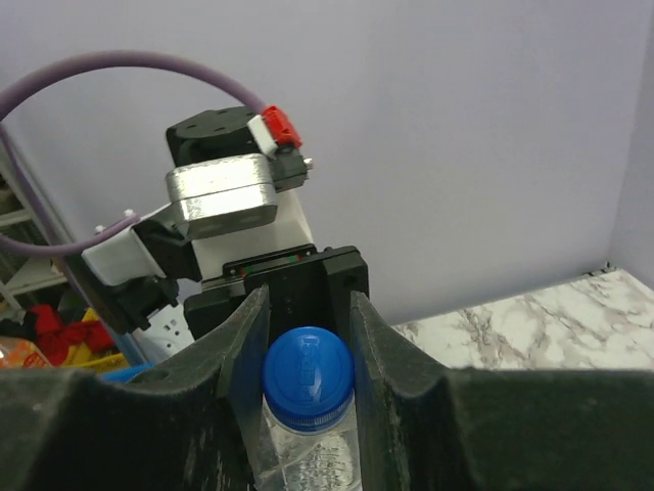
### how far away is the spot at [618, 167] from the camera in this shot
[centimetres] Roughly is fine. Digits only.
79

### Can you tell me whether the spot at [512, 315] or the spot at [231, 287] is closer to the camera?
spot at [231, 287]

### Of the spot at [287, 60] and the spot at [215, 391], which is a longer way from the camera?
spot at [287, 60]

### Out of the spot at [48, 171] and the spot at [637, 260], which is closer in?
spot at [48, 171]

### Taking depth into account, what's the distance between the spot at [231, 287] and the spot at [512, 315] in centimetres? Roughly is fine. Digits only.
76

